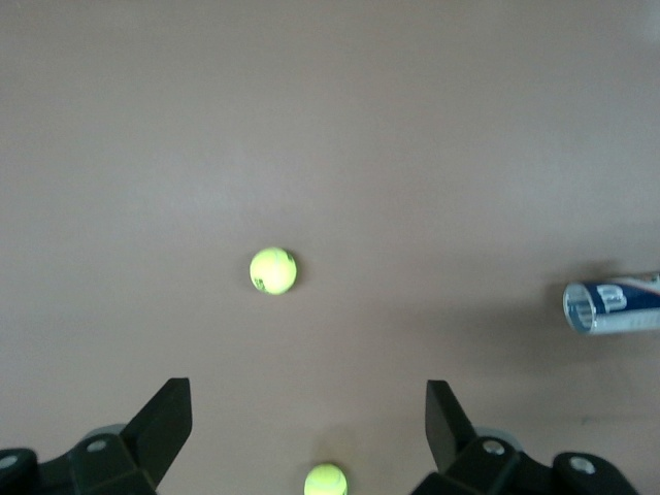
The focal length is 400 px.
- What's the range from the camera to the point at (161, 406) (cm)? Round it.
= 13
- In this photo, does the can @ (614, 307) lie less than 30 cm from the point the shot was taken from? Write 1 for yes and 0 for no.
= 0
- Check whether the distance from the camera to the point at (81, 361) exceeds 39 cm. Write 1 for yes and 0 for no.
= 1
